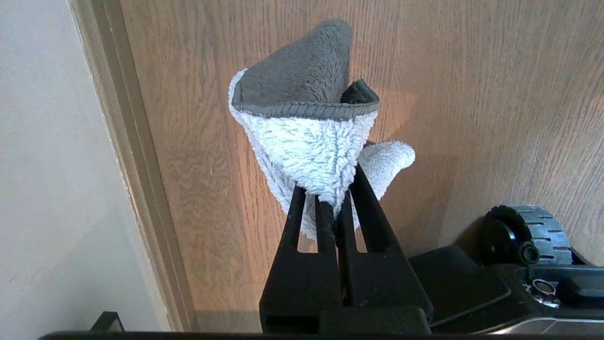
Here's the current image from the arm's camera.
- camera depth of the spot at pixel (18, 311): 291 millimeters
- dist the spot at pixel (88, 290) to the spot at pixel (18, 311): 90 millimeters
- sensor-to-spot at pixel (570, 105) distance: 454 millimeters
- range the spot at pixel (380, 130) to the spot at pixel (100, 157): 391 millimeters
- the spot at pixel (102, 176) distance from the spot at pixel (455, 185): 533 millimeters
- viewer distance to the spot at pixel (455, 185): 524 millimeters
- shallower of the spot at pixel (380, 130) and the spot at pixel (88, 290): the spot at pixel (88, 290)
